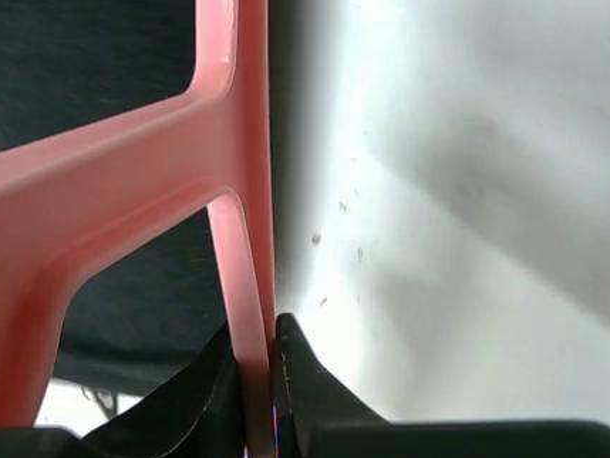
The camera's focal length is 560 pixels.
**Compute the depth of the surface at column 78, row 97 in camera coordinates. In mm, please. Digits only.**
223

**From the camera, how far is the surface at column 381, row 67? In mm, please. Digits only.**
175

**Work out which of the surface at column 582, row 70 and the surface at column 337, row 68 is closer to the camera.**
surface at column 582, row 70

**In the actual world, the surface at column 165, row 164 is how far from the surface at column 428, row 189? In mm, please. Digits only.**
102

**Find the depth of the surface at column 491, row 408. In mm, please. Digits only.**
172

